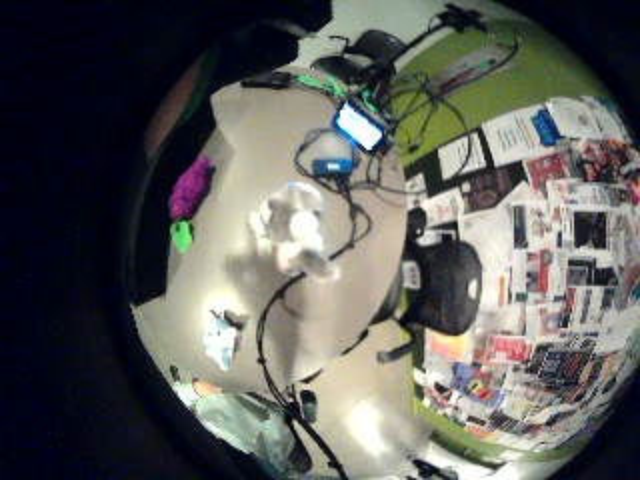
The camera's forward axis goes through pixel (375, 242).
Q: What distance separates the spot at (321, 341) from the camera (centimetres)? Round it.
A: Approx. 30 cm
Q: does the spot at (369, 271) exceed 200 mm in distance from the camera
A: Yes
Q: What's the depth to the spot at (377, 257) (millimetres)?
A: Approx. 426 mm
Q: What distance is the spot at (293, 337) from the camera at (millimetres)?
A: Approx. 270 mm
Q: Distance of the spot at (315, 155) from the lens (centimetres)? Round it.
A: Approx. 33 cm
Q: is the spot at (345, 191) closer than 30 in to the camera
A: Yes
